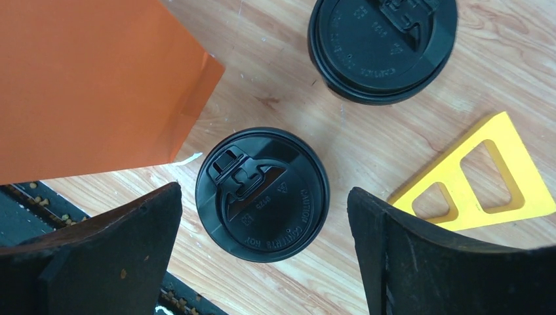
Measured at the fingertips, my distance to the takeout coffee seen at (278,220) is 4 cm.
